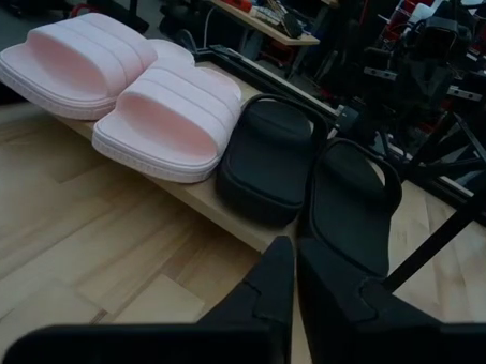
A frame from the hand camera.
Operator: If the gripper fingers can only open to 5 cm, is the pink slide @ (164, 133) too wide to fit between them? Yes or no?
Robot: Yes.
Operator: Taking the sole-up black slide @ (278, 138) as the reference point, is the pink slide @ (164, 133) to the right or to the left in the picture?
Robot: Left.
